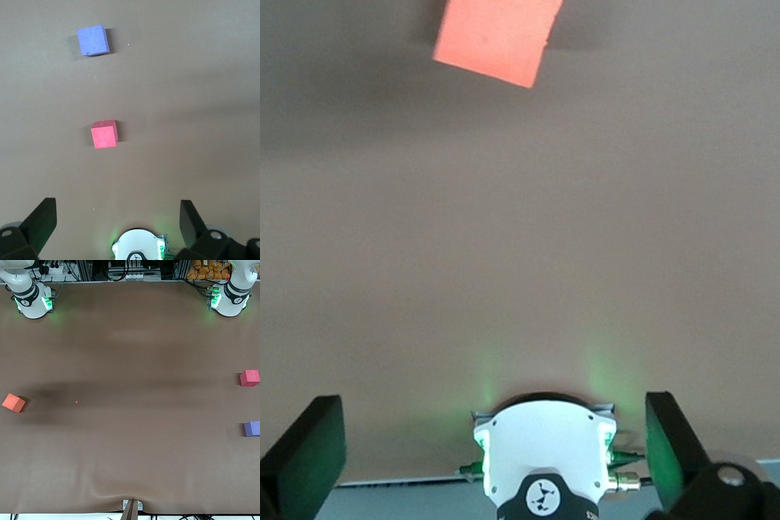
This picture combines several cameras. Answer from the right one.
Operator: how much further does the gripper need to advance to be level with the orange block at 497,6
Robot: 13.0 centimetres
